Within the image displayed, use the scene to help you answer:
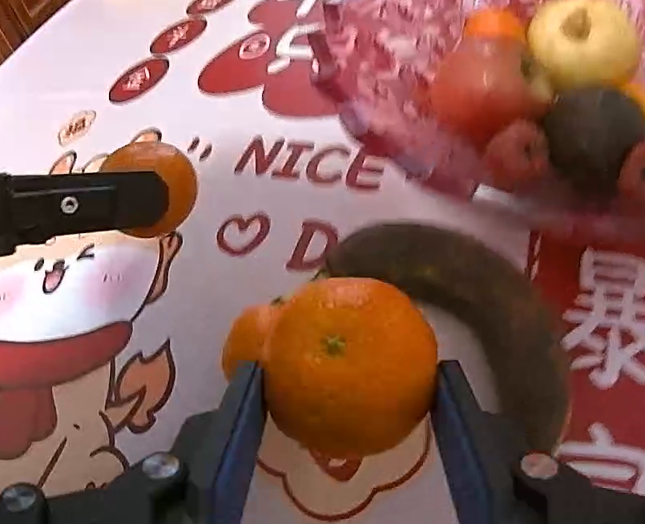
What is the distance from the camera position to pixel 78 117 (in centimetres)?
37.3

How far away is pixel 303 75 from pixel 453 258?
20.2cm

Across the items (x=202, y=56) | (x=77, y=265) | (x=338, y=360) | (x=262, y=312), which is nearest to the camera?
(x=338, y=360)

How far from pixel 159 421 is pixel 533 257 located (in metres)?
0.195

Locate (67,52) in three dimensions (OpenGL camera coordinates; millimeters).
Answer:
(-290, 231, -461)

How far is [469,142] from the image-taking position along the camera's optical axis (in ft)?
0.768

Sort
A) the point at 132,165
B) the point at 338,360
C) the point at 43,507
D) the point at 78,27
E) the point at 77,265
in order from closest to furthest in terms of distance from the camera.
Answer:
the point at 43,507, the point at 338,360, the point at 132,165, the point at 77,265, the point at 78,27

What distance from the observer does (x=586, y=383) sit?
185 mm

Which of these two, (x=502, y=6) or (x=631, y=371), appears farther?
(x=502, y=6)

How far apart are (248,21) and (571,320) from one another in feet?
1.193

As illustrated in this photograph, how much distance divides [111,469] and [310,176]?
19.1 cm

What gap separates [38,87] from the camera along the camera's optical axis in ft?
1.414

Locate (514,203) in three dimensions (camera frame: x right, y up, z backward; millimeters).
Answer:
(67, 20, -160)

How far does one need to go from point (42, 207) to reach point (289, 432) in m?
0.086

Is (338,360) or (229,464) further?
(338,360)

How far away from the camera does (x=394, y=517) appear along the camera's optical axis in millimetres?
173

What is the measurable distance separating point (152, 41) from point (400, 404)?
439 mm

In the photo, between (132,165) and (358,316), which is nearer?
(358,316)

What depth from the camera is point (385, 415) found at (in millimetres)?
104

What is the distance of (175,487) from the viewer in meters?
0.075

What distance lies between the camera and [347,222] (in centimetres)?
25.5

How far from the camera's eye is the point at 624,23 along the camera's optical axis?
0.219 meters

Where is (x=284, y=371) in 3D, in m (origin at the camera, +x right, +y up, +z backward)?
(-0.009, -0.025, -0.109)
